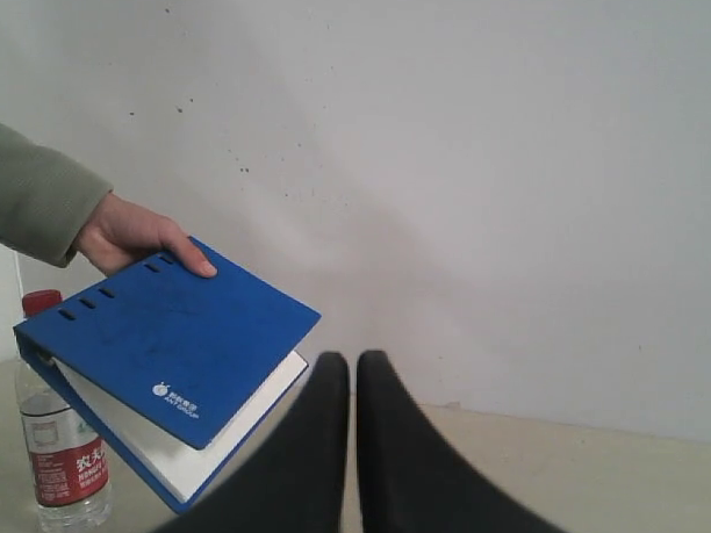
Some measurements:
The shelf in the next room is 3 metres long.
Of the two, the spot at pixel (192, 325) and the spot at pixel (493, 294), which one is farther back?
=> The spot at pixel (493, 294)
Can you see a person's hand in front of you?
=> Yes, a person's hand is in view.
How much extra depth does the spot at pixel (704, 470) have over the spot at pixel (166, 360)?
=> 0.240 m
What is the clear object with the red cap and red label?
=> A plastic water bottle
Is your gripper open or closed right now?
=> My gripper is closed, or very nearly so.
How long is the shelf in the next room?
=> The shelf in the next room is 3 metres long.
